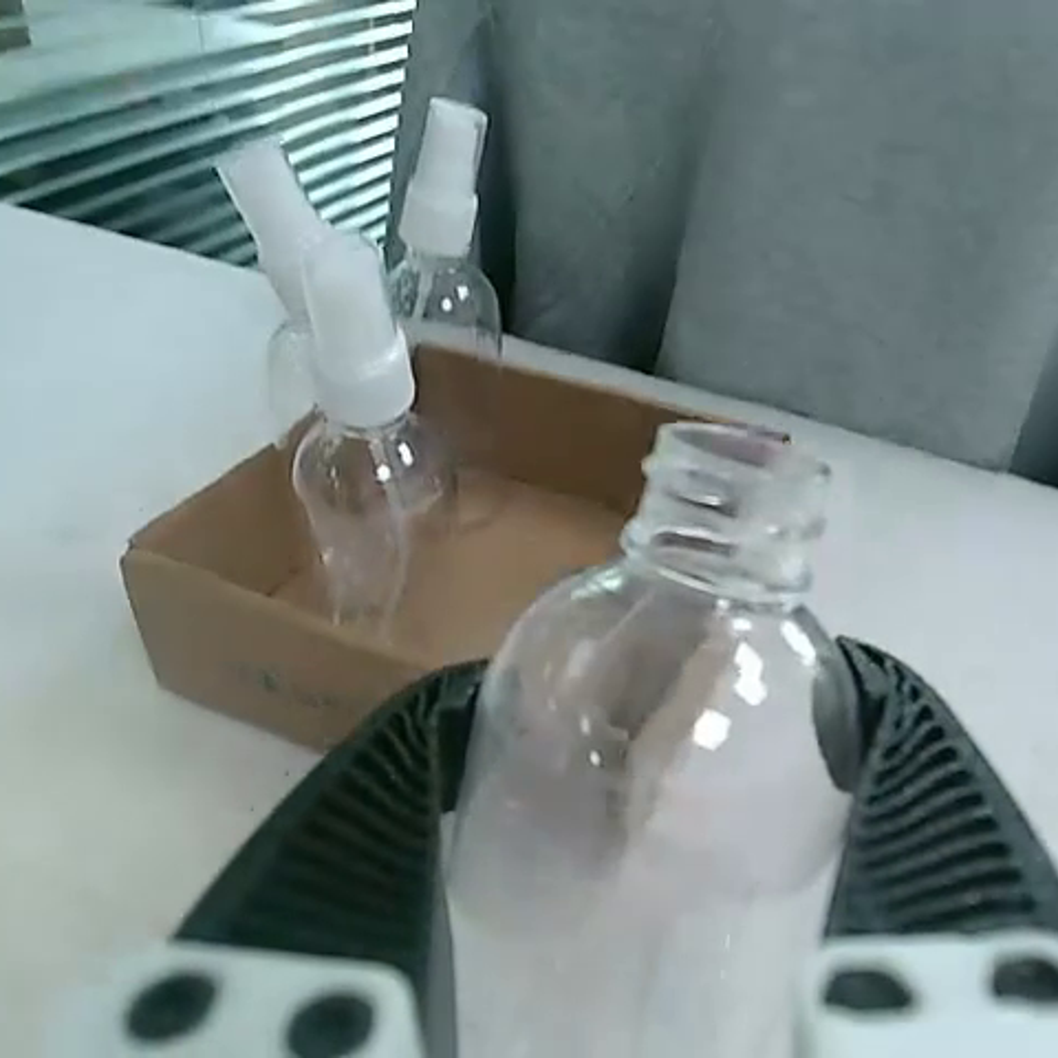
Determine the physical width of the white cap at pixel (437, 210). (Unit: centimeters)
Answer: about 1.8 centimeters
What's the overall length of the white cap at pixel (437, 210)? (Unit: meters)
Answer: about 0.043 meters
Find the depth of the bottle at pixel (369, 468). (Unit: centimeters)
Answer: about 24.0 centimeters
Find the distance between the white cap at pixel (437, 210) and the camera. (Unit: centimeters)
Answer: about 30.2 centimeters
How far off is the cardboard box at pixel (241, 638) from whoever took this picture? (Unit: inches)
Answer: about 10.3 inches
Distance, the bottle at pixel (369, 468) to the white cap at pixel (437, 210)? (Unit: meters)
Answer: about 0.103 meters
